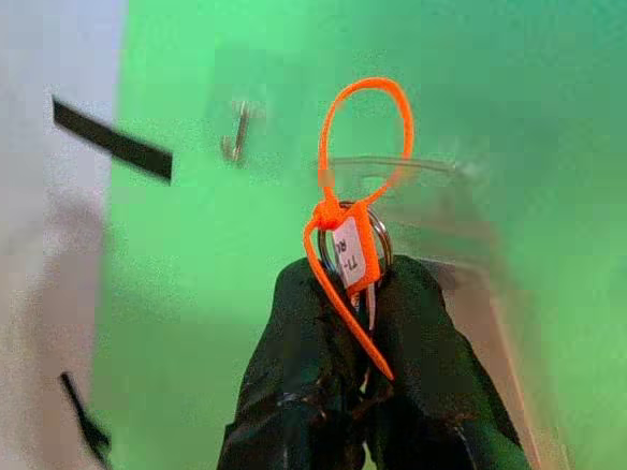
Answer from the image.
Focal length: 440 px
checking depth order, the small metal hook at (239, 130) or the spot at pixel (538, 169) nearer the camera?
The spot at pixel (538, 169)
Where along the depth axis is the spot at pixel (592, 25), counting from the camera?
12.1 cm
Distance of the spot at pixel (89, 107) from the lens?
24.4 cm
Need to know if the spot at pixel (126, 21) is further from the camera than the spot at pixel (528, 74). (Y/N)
Y
